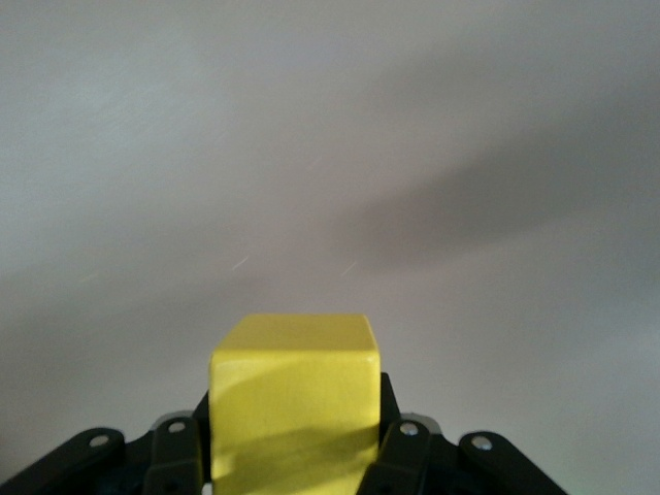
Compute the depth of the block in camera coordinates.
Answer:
4.7 inches
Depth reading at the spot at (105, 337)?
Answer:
14.1 inches
